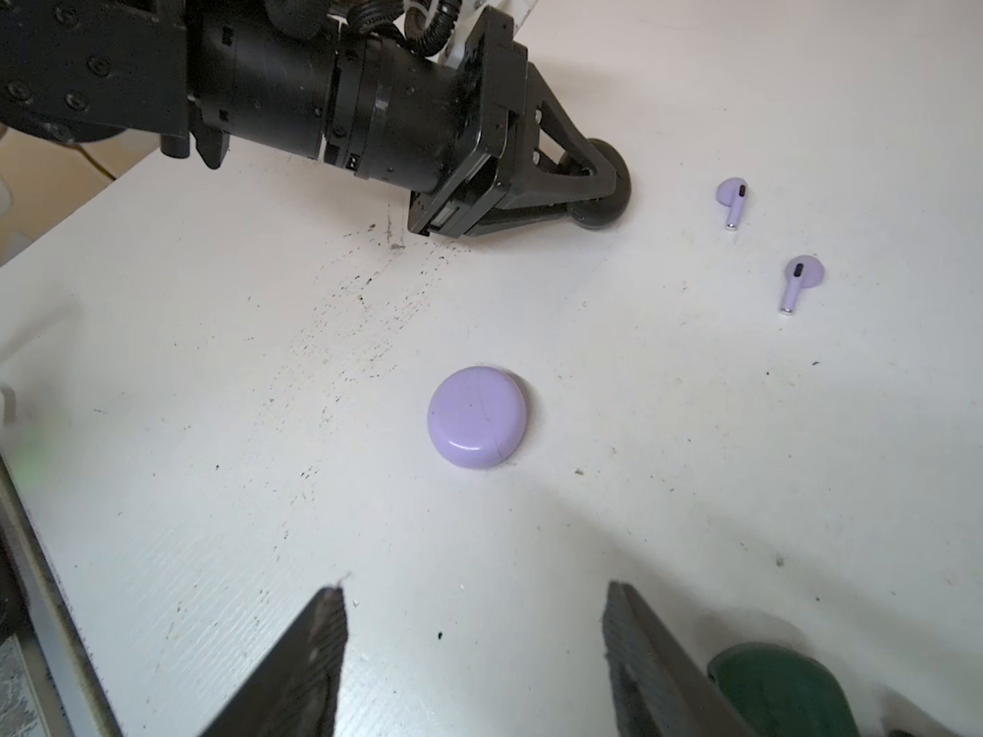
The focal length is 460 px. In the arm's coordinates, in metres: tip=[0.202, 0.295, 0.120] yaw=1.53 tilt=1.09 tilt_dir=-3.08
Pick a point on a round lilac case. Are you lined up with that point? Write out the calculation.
Round lilac case: at (478, 405)
Where the gripper would land if lowered straight down: (526, 654)
Error right in the picture ≈ -0.014 m
Error up in the picture ≈ 0.096 m
Picture right, in the arm's axes = (cos(yaw), sin(yaw)) = (cos(1.53), sin(1.53)) = (0.041, 0.999)
Picture up, in the arm's axes = (-sin(yaw), cos(yaw)) = (-0.999, 0.041)
Move = error right × picture right + error up × picture up = -0.014 × (0.041, 0.999) + 0.096 × (-0.999, 0.041) = (-0.096, -0.010) m
Target = tip + move = (0.202, 0.295) + (-0.096, -0.010) = (0.106, 0.285) m
Distance to move = √((-0.096)² + (-0.010)²) = 0.097 m
Lined up (within 0.02 m)? 0.097 ≥ 0.02, so no
